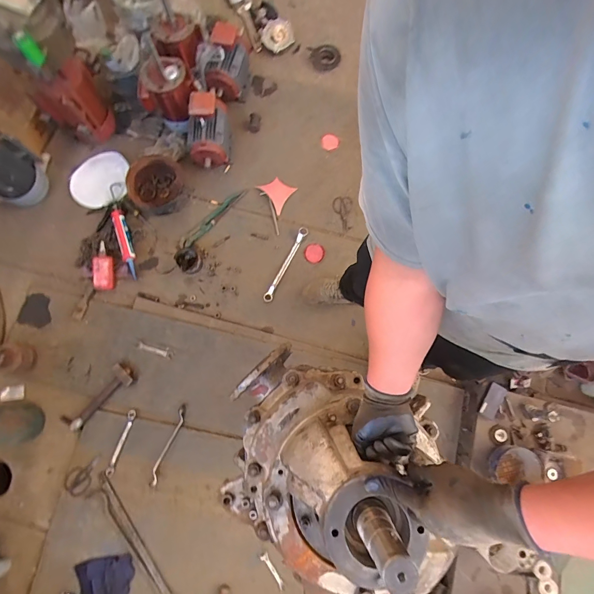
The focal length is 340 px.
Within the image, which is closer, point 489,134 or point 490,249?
point 489,134

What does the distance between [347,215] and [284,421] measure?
1.123 meters

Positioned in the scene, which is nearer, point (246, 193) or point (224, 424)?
point (224, 424)

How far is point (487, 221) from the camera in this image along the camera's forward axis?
252 mm

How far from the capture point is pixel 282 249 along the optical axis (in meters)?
1.529

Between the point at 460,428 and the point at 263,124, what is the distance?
1.657m

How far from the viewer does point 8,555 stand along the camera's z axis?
127.1 cm

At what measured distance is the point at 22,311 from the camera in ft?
4.727

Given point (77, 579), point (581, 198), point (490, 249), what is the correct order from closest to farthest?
point (581, 198) → point (490, 249) → point (77, 579)

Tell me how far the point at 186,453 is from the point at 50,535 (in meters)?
0.590

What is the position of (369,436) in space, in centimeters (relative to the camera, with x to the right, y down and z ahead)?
(12.3, 23.7, 57.2)

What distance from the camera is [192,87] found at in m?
1.619

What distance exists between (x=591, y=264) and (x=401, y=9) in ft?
0.657

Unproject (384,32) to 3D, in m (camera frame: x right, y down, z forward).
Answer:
(0.052, -0.158, 0.201)

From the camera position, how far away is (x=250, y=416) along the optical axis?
0.730 m

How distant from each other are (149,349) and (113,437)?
0.373 meters

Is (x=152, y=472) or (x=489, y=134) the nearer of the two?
(x=489, y=134)

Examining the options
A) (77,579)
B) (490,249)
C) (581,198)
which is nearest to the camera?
(581,198)

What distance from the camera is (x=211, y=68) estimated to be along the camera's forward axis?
1.620 m

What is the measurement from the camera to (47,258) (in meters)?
1.530

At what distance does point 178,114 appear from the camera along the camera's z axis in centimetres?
166.4

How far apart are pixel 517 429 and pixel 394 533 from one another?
43.27 inches

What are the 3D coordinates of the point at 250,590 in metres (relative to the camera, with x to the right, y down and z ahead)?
(-0.172, 1.091, 1.252)
